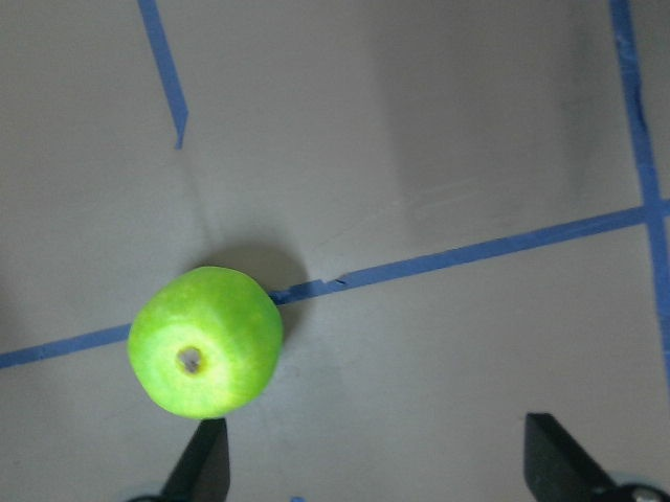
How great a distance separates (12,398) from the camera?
1.047ft

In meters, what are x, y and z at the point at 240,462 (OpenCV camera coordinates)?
(-0.066, 0.141, 0.317)

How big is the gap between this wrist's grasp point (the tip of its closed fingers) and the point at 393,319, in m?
0.132

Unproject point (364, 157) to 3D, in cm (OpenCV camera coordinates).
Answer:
(1.3, -5.0, 27.0)

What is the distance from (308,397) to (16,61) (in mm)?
261

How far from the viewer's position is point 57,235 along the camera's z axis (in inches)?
11.53

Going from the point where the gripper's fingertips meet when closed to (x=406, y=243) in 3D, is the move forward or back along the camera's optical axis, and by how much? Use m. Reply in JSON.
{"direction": "forward", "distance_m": 0.119}

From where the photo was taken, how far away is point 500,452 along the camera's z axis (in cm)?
30.2

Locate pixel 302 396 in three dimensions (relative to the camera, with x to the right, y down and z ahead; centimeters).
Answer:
(-2.5, 9.4, 30.4)

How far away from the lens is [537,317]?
11.10 inches

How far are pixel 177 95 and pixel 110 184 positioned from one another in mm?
66

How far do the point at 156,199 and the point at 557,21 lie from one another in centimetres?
24.0

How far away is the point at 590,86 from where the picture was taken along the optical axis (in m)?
0.254

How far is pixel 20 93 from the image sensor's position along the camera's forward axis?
0.276 metres

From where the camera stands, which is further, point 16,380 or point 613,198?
point 16,380

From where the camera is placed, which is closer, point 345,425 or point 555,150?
point 555,150

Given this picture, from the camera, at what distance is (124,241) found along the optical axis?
0.953 ft

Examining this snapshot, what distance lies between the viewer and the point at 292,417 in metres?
0.307

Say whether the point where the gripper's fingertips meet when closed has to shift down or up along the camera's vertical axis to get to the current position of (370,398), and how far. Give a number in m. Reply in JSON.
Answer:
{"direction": "down", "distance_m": 0.034}

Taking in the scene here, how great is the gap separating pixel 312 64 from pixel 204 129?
70mm

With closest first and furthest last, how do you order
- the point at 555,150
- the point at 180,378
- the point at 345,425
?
the point at 180,378 → the point at 555,150 → the point at 345,425

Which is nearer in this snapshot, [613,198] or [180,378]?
[180,378]

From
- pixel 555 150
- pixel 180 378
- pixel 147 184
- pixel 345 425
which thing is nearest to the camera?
pixel 180 378

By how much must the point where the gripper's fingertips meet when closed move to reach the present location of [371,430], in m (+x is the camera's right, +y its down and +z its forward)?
(0.008, 0.055, 0.145)

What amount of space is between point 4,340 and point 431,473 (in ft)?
0.943

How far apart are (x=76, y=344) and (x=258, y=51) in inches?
8.40

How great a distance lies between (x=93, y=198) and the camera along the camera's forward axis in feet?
0.939
